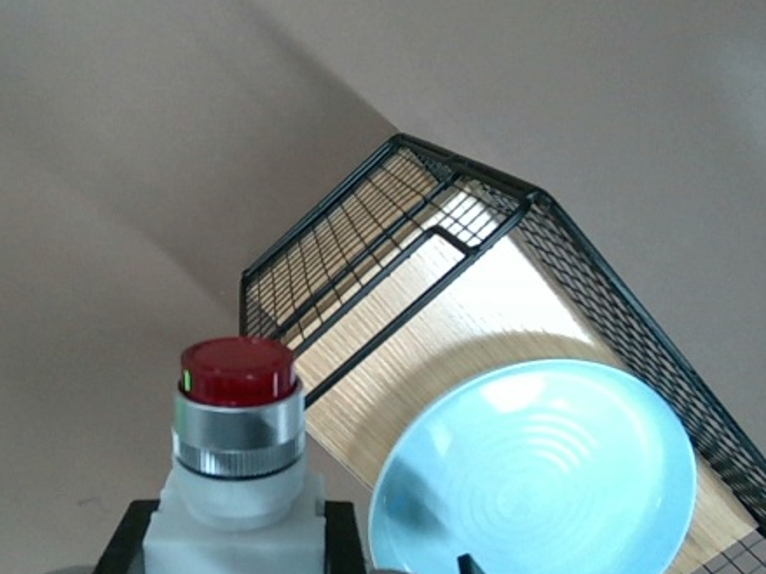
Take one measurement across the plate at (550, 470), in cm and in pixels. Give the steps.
Physical size ≈ 17.6 cm
Edge pixels: (382, 470), (692, 514)
Size in pixels = √((692 - 382)² + (514 - 470)²) = 313 px
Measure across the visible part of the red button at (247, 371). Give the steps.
Physical size ≈ 2.2 cm
Edge pixels: (182, 371), (294, 371)
Size in pixels = 294 - 182 = 112 px
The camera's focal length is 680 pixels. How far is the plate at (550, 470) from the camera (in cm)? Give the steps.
Distance = focal length · physical size / size in pixels = 680 · 17.6 / 313 = 38.2 cm
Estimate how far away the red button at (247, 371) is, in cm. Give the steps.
Distance = focal length · physical size / size in pixels = 680 · 2.2 / 112 = 13.4 cm
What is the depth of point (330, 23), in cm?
45.3
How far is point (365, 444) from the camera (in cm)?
37.7
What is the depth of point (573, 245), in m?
0.260
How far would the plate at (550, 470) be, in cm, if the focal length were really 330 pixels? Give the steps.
Distance = focal length · physical size / size in pixels = 330 · 17.6 / 313 = 18.6 cm
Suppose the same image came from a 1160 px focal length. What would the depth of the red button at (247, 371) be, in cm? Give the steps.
Distance = focal length · physical size / size in pixels = 1160 · 2.2 / 112 = 22.8 cm
